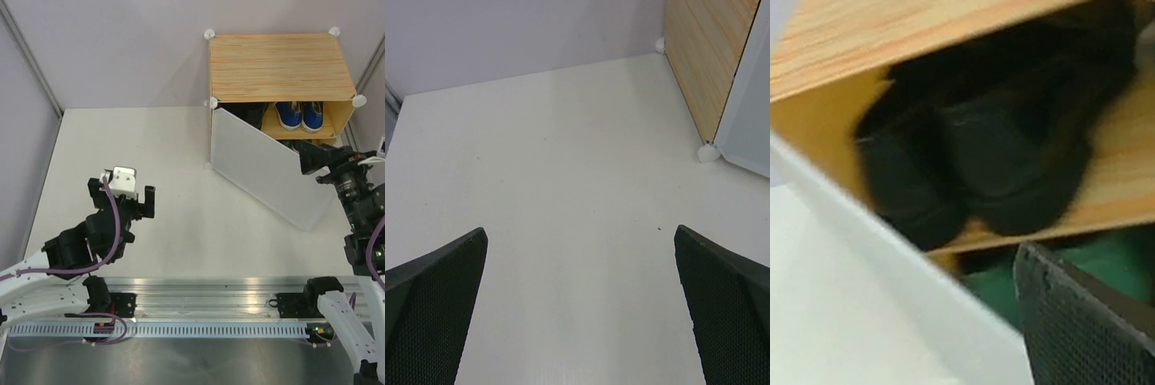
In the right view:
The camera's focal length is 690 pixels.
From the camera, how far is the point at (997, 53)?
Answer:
49.5 centimetres.
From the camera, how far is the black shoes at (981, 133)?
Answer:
43.9 centimetres.
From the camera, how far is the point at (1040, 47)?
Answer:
49.1 centimetres.
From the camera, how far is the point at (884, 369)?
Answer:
65.6 centimetres.
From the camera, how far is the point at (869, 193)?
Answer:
48.7 centimetres.
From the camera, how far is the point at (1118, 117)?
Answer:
51.8 centimetres.
